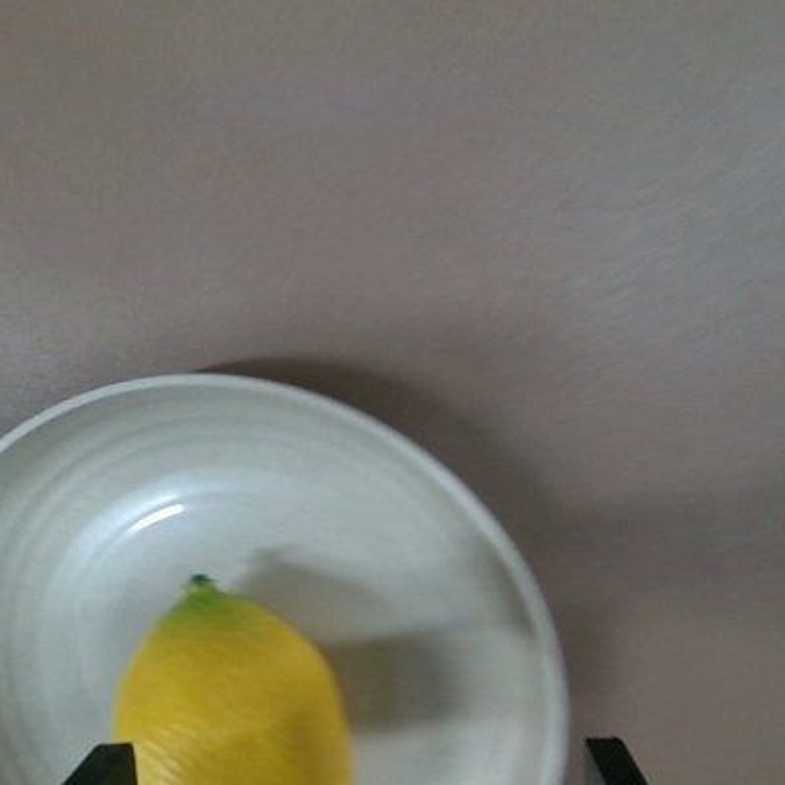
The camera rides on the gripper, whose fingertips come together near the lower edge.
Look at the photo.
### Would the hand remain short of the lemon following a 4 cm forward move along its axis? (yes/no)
no

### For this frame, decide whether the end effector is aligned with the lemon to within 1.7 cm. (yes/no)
no

